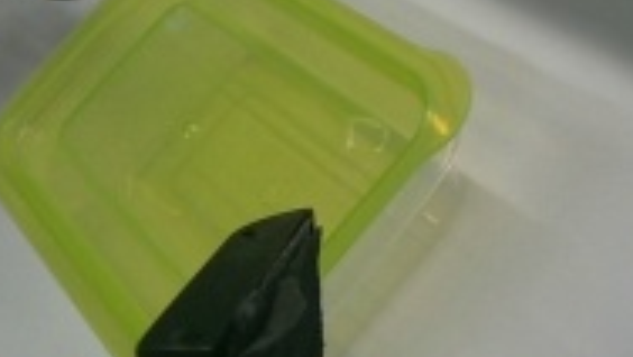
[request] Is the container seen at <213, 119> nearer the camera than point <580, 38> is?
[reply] nope
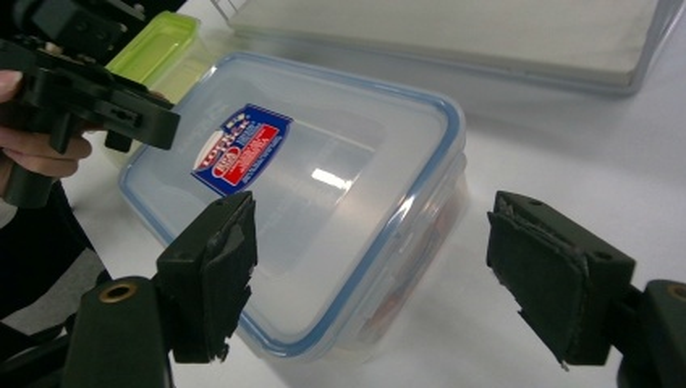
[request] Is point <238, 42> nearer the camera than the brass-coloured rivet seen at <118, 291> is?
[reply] nope
